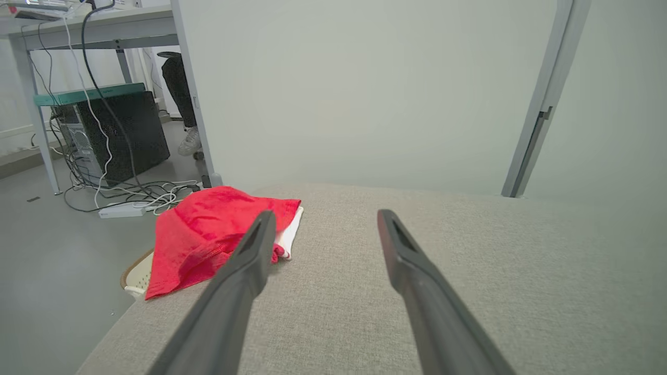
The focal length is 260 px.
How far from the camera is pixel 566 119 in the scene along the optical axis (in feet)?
2.14

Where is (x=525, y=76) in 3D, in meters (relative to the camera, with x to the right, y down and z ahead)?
(0.478, -0.305, 0.623)

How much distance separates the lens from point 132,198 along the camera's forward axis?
1.29 meters

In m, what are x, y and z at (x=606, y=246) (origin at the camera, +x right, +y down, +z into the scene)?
(0.375, 0.066, 0.336)

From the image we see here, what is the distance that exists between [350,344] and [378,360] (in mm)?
27

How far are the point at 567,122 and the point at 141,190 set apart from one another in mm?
1827

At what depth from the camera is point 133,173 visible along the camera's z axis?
1.52 m

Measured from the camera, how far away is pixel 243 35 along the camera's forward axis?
700 mm

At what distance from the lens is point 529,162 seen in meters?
0.73

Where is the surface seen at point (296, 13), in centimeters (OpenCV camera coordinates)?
(-9.8, -48.0, 65.4)

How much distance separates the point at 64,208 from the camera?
1.24 metres

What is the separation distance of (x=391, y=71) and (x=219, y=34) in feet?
1.62

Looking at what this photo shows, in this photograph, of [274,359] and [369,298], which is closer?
[274,359]

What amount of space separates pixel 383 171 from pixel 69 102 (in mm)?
1438

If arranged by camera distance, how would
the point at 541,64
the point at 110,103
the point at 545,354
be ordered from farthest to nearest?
the point at 110,103, the point at 541,64, the point at 545,354

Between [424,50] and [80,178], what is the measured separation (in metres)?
1.83

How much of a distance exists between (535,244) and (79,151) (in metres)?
1.90

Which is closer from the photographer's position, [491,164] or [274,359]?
[274,359]

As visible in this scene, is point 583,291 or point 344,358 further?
point 583,291

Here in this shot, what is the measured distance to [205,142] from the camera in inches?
34.80

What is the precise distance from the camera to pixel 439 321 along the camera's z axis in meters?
0.06

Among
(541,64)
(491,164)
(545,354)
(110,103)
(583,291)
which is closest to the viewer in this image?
(545,354)

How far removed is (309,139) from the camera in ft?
2.66
